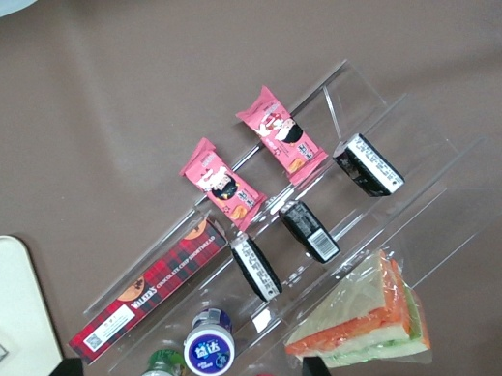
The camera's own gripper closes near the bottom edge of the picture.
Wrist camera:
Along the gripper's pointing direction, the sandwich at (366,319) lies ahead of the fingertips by 167 mm.
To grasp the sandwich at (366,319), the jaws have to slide right.
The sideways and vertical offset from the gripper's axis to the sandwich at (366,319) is 137 mm to the right and 45 mm down.
